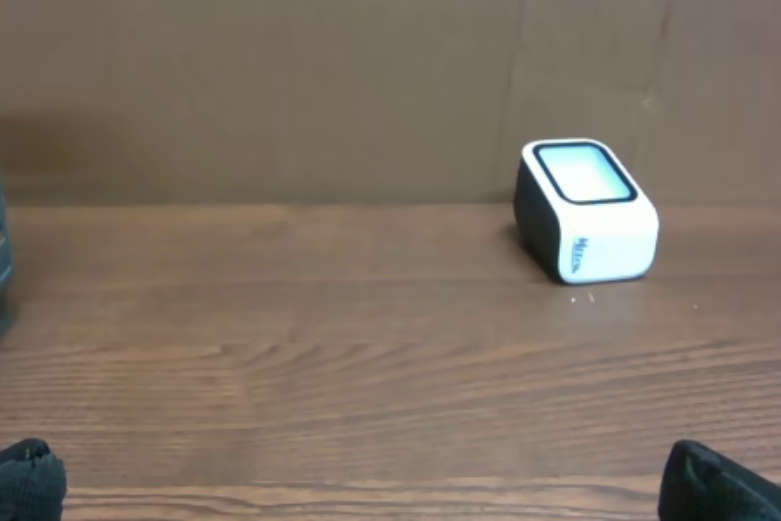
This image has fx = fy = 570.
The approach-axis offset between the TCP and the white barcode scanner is 14.2 inches.
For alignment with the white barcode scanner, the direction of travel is right.
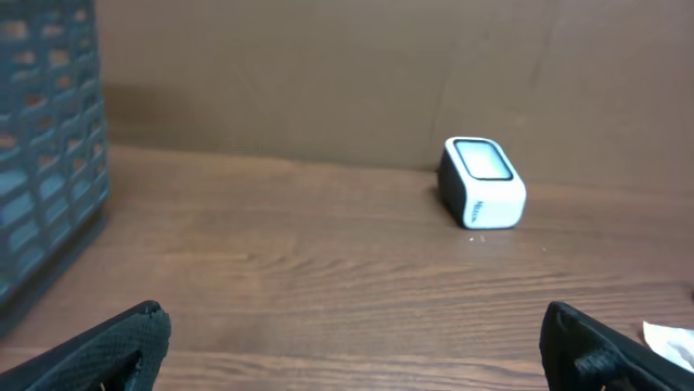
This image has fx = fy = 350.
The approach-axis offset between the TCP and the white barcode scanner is 13.8 inches.
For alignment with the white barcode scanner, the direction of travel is right.
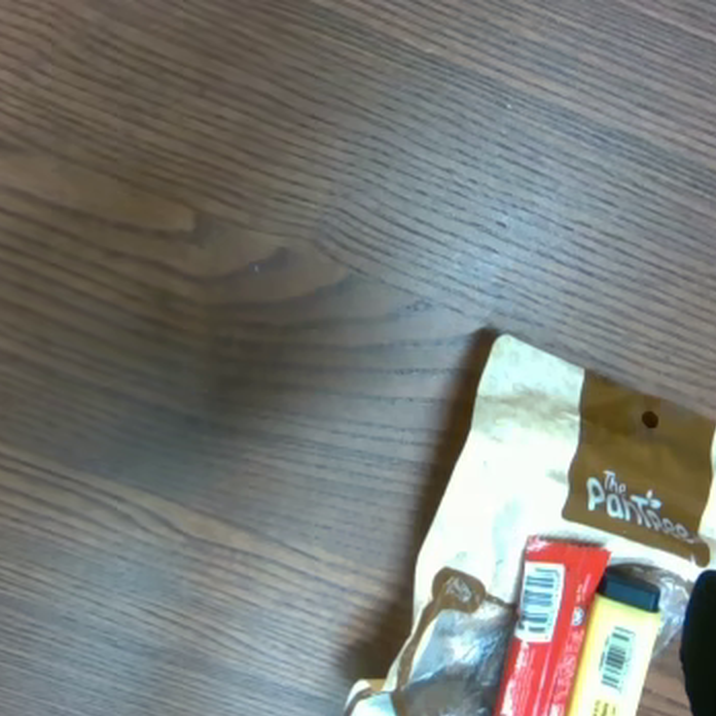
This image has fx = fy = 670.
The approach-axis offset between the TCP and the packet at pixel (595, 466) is 5.9 inches.
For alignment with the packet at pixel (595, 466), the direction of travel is right.
